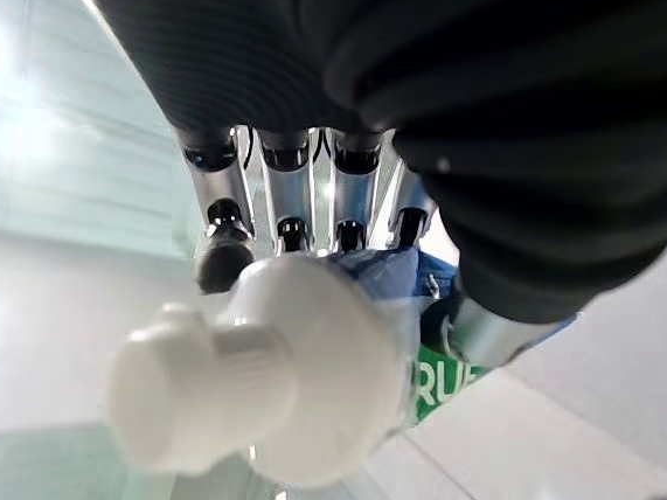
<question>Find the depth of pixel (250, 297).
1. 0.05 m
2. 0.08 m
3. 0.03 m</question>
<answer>2. 0.08 m</answer>
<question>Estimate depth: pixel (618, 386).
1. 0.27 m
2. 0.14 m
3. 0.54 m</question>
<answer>3. 0.54 m</answer>
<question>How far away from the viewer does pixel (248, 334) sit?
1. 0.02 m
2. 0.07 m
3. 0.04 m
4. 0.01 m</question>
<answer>2. 0.07 m</answer>
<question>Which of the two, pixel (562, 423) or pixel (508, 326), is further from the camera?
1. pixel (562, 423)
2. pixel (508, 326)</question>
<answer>1. pixel (562, 423)</answer>
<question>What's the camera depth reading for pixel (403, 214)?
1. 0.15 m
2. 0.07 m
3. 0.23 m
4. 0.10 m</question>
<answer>1. 0.15 m</answer>
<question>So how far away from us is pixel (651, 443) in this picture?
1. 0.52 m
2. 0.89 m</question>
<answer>1. 0.52 m</answer>
